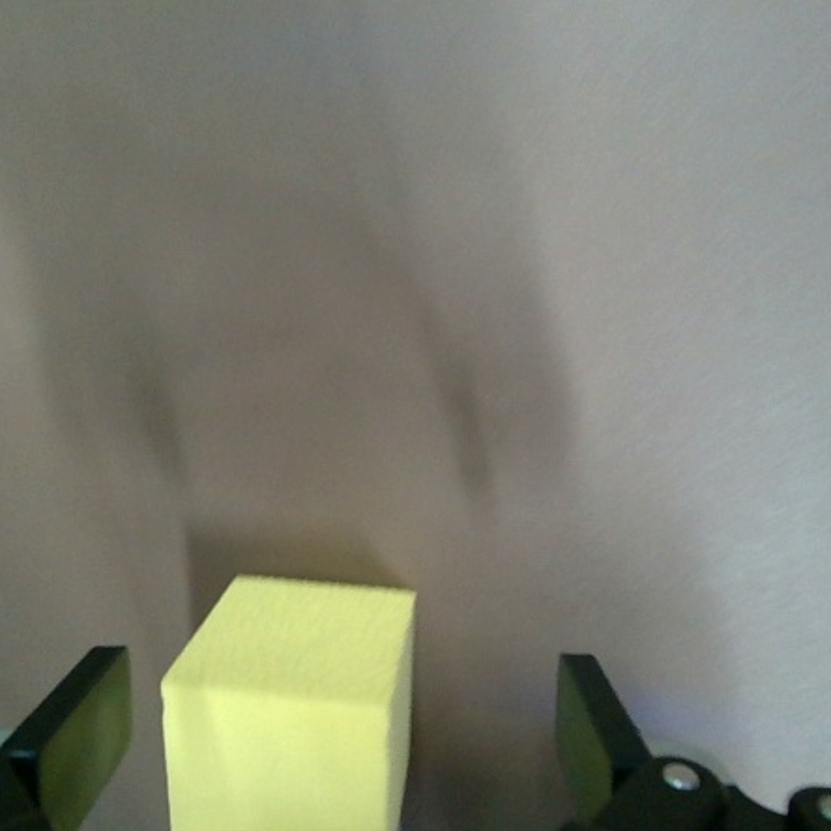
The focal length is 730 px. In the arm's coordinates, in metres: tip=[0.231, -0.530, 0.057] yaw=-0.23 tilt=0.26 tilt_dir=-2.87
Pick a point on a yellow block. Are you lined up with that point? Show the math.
Yellow block: at (287, 689)
Where the gripper would land: (407, 569)
Gap right in the picture ~ -0.015 m
Gap up in the picture ~ -0.005 m
Picture right, in the arm's axes = (cos(yaw), sin(yaw)) = (cos(-0.23), sin(-0.23)) = (0.974, -0.228)
Picture up, in the arm's axes = (-sin(yaw), cos(yaw)) = (0.228, 0.974)
Move = gap right * picture right + gap up * picture up = -0.015 * (0.974, -0.228) + (-0.005) * (0.228, 0.974) = (-0.016, -0.001) m
New position = tip + move = (0.231, -0.530) + (-0.016, -0.001) = (0.215, -0.531) m
Length of the move = sqrt((-0.016)**2 + (-0.001)**2) = 0.016 m
Lined up (within 0.02 m)? 0.016 < 0.02, so yes
